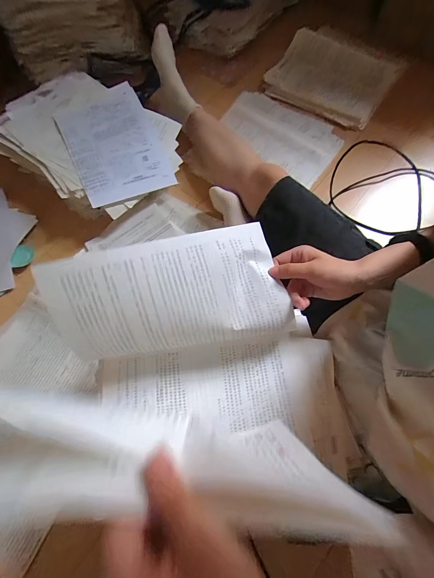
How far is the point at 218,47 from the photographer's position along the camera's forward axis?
0.773m

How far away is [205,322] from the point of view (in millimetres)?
322

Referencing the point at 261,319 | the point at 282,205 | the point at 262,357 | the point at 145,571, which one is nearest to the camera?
the point at 145,571

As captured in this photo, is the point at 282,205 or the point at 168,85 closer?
the point at 282,205

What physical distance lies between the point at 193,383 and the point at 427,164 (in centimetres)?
76.6

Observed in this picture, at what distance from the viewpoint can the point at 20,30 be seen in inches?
26.86

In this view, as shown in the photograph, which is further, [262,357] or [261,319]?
[262,357]

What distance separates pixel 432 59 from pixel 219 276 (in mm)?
916

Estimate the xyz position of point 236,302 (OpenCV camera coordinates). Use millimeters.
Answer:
(24, 17, 334)

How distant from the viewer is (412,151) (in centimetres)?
67.3

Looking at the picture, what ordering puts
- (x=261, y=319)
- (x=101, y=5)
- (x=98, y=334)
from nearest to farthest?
1. (x=98, y=334)
2. (x=261, y=319)
3. (x=101, y=5)

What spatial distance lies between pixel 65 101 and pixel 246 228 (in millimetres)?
627

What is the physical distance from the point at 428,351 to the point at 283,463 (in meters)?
0.176

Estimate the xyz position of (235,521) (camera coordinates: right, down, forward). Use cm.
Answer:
(1.0, 12.9, 15.1)

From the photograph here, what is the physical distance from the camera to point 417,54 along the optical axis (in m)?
0.702

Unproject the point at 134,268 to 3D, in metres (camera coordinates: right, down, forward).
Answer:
(-0.089, -0.022, 0.294)

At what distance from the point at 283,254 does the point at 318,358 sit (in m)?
0.158

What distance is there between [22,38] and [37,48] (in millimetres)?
33

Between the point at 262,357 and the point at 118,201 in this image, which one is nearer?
the point at 262,357

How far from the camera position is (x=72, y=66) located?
766 mm

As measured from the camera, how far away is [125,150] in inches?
23.57

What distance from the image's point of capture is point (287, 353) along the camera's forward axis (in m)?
0.395

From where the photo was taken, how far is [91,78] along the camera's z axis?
671mm
